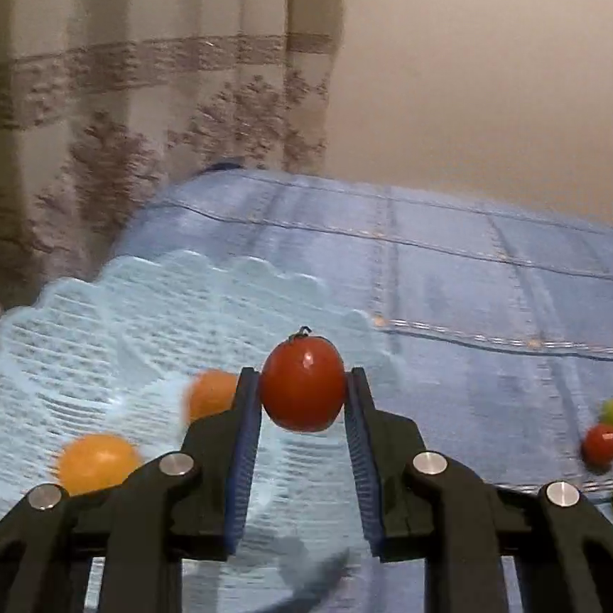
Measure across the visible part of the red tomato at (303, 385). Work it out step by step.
True size ≈ 2.7 cm
Endpoints: (279, 425), (329, 342)
Size in pixels = √((329 − 279)² + (425 − 342)²) = 97 px
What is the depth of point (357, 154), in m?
1.174
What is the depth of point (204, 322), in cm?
27.2
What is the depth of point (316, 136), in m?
1.146
